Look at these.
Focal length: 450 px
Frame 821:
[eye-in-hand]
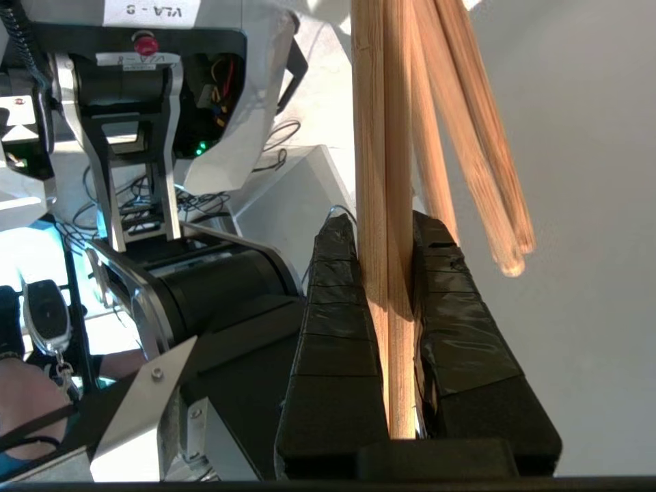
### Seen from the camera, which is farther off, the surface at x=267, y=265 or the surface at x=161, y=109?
surface at x=161, y=109

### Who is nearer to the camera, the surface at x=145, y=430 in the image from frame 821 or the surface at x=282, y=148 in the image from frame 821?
surface at x=145, y=430 in the image from frame 821

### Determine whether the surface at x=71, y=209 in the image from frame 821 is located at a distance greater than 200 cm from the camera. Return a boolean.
False

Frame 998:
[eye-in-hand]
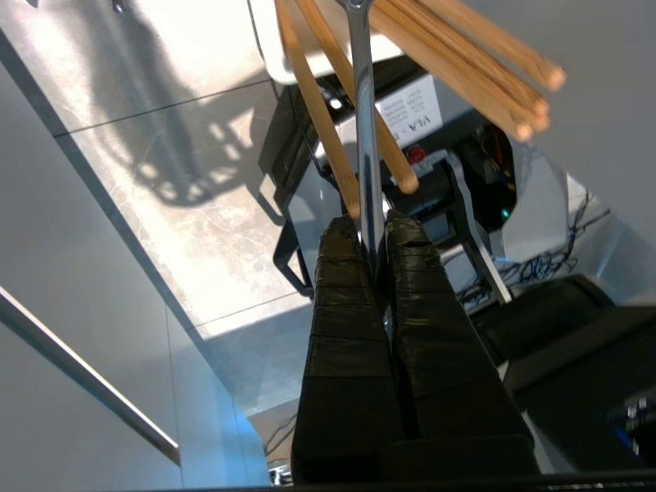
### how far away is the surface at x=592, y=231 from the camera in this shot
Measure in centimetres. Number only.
137.6

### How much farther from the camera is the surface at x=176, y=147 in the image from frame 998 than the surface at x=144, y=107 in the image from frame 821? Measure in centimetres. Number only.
14.5

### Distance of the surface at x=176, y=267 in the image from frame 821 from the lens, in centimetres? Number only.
53.6

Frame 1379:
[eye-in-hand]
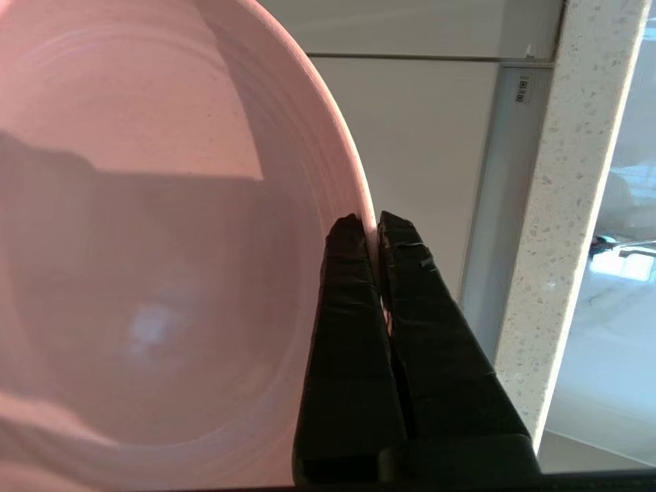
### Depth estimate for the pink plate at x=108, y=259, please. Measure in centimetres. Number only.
18.7

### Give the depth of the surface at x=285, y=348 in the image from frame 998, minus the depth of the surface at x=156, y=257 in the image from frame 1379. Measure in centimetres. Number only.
122.4

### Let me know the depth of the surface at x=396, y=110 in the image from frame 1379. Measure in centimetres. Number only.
30.9

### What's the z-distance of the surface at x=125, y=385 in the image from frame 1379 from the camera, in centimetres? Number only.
18.3

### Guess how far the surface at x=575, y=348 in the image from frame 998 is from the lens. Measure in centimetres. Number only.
42.4

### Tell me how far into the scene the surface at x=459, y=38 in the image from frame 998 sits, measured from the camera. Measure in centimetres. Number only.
17.3

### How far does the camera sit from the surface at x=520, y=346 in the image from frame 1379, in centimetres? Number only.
28.1

